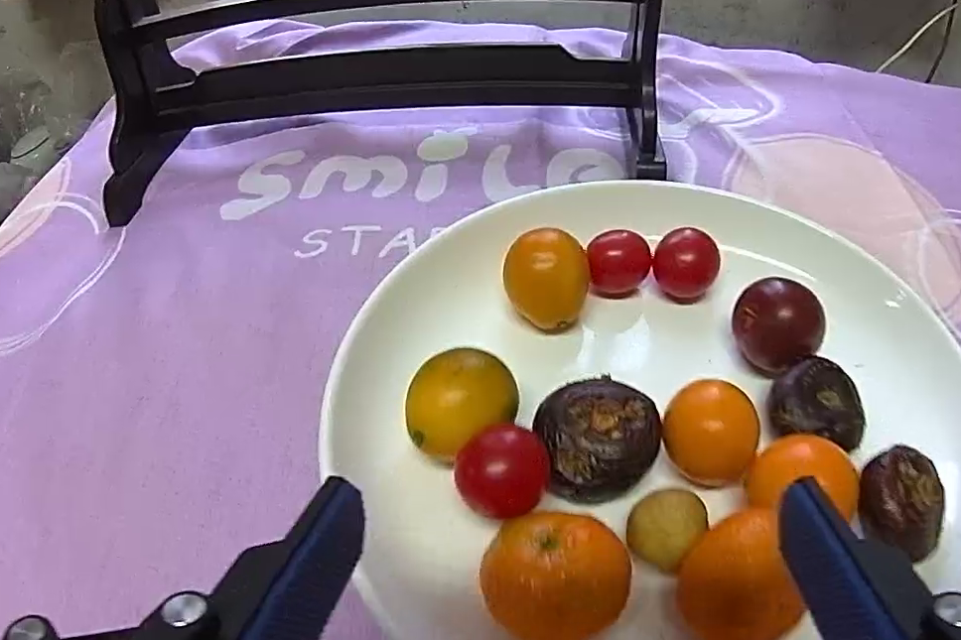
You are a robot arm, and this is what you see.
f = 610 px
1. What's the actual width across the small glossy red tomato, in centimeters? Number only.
2.9
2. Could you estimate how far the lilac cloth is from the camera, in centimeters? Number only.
22.2
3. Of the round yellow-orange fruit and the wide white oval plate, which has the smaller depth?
round yellow-orange fruit
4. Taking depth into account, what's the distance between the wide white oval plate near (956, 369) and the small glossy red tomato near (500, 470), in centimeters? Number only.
19.5
